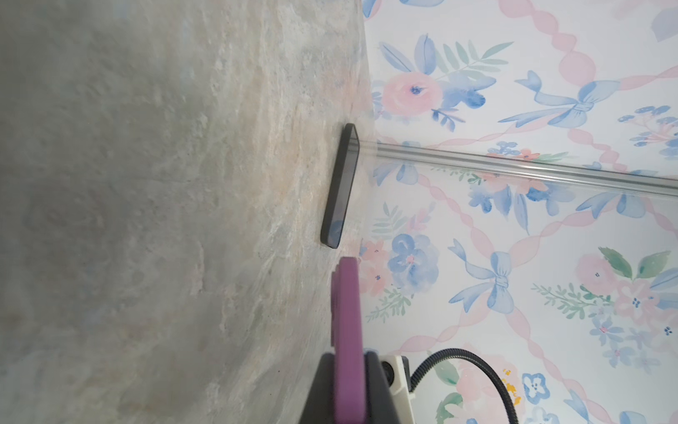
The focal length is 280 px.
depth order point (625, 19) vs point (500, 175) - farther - point (500, 175)
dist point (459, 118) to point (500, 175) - 24.6 cm
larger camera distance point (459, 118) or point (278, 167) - point (459, 118)
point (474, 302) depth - 70.3 cm
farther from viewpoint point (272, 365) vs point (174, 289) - point (272, 365)
